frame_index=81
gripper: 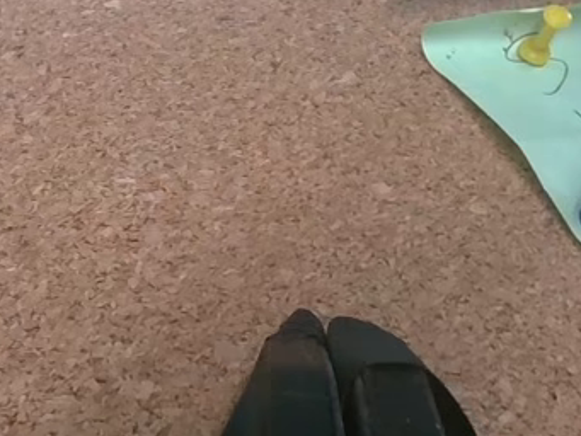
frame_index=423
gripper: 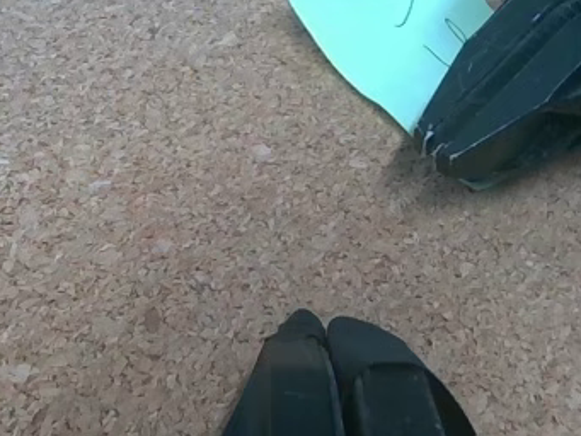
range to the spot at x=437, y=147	0.12 meters.
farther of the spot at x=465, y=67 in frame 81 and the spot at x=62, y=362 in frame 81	The spot at x=465, y=67 in frame 81.
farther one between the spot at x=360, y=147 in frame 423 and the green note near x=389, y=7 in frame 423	The green note near x=389, y=7 in frame 423.
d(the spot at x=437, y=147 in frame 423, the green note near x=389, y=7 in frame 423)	0.06 meters.
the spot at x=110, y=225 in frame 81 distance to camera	0.12 meters.
